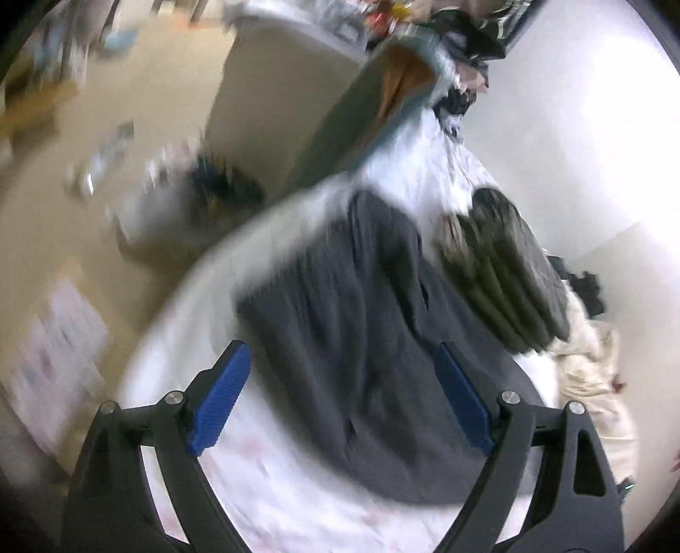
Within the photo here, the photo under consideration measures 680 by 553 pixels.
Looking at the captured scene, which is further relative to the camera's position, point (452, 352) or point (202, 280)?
point (202, 280)

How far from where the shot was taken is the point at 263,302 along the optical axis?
0.646 ft

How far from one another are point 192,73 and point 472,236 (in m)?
1.514

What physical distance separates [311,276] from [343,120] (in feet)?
0.661

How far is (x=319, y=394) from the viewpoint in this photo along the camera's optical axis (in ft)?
0.585

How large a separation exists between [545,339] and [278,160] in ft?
2.310

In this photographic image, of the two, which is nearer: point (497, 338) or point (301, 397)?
point (301, 397)

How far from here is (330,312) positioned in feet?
0.676

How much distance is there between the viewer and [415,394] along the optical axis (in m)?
0.234

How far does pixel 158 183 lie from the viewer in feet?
1.747

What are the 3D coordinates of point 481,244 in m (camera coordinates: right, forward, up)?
(0.214, 0.357, 0.043)

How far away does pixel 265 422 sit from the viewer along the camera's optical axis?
0.536 feet

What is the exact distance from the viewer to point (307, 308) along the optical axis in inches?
8.02

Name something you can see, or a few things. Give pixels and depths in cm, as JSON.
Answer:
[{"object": "white bed sheet", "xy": [272, 489], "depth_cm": 14.0}]

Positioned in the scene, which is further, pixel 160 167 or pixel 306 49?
pixel 160 167

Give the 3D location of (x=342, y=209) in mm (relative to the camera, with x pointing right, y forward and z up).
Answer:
(2, 302, 75)

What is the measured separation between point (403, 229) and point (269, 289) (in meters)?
0.167

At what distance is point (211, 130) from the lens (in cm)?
61.6
